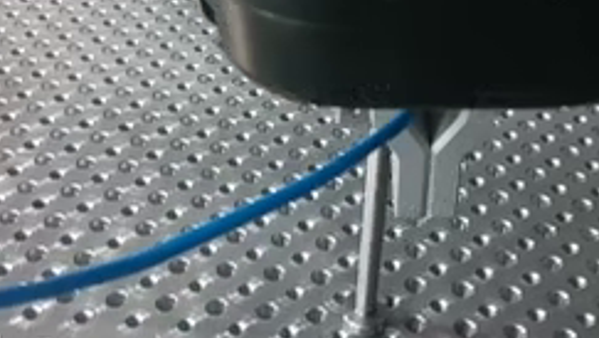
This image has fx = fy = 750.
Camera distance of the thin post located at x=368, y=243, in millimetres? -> 266 millimetres.
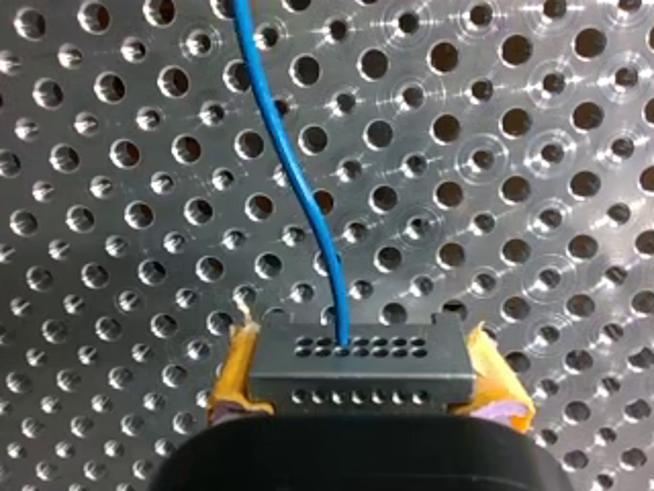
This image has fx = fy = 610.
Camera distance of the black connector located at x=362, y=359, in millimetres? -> 122 millimetres.
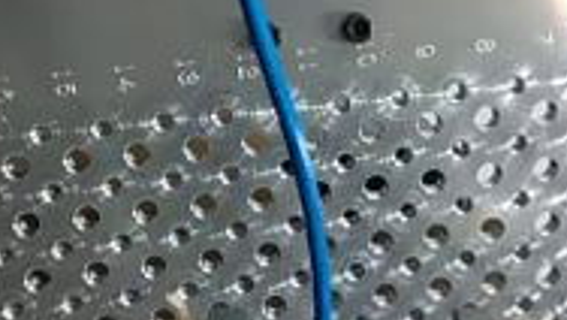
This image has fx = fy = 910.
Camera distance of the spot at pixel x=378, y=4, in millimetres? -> 302 millimetres.
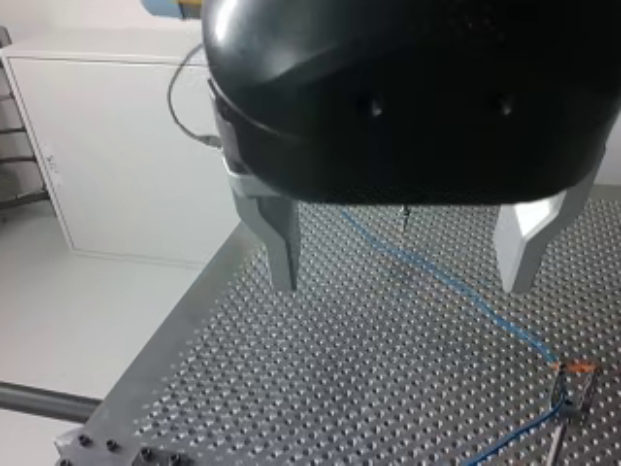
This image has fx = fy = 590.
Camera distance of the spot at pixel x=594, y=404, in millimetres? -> 590 millimetres.
